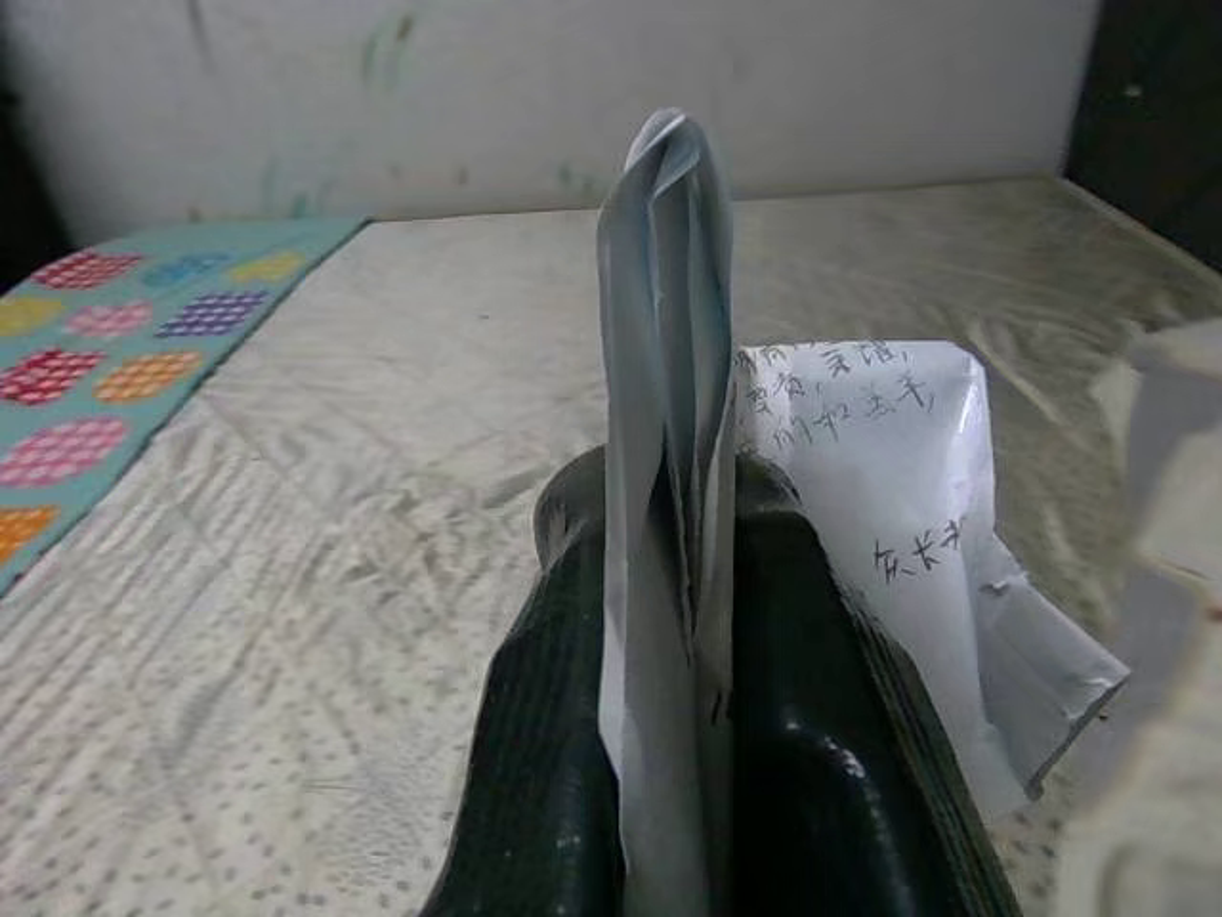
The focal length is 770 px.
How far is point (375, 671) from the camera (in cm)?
55.1
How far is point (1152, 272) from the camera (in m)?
0.976
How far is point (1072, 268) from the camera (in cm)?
100.8
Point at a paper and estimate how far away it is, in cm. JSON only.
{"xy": [860, 497], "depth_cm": 11.4}
